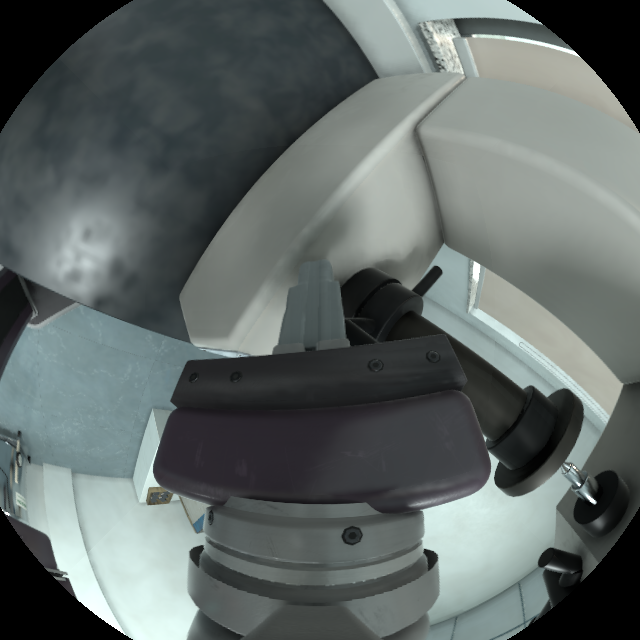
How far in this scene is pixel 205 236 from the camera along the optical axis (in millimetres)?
282

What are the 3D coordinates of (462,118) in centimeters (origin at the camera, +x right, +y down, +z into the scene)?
(13.4, -19.0, 11.7)

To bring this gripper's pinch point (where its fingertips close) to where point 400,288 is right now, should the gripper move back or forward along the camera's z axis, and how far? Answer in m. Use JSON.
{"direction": "forward", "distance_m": 0.049}

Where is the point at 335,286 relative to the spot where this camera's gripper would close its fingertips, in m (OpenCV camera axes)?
(0.009, 0.011, -0.038)

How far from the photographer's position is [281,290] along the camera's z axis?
173 millimetres

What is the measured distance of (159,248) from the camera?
0.245 meters

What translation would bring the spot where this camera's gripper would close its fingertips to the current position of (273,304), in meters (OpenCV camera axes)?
(-0.036, 0.016, 0.025)

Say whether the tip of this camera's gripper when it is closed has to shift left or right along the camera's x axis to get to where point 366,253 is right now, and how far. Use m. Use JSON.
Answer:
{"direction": "right", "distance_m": 0.047}

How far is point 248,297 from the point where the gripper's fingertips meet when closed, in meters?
0.061

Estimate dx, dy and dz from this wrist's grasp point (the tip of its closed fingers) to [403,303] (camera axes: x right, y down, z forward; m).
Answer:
(0.073, 0.014, 0.032)

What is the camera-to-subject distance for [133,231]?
207 millimetres

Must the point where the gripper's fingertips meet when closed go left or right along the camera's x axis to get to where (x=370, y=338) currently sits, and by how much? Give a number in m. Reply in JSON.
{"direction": "right", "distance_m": 0.034}

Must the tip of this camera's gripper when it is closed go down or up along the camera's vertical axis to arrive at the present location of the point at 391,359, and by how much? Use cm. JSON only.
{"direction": "down", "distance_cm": 4.0}

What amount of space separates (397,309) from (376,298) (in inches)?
0.88

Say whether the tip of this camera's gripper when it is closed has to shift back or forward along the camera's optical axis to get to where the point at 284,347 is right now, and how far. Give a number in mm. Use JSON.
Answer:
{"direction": "back", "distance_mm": 66}

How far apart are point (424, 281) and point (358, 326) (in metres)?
0.108

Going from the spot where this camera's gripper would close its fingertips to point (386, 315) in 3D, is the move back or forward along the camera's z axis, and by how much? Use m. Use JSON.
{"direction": "forward", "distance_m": 0.032}

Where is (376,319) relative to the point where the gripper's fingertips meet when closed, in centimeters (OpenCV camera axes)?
(4.9, 2.8, 3.6)

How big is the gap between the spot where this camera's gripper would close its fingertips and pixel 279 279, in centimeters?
3.5
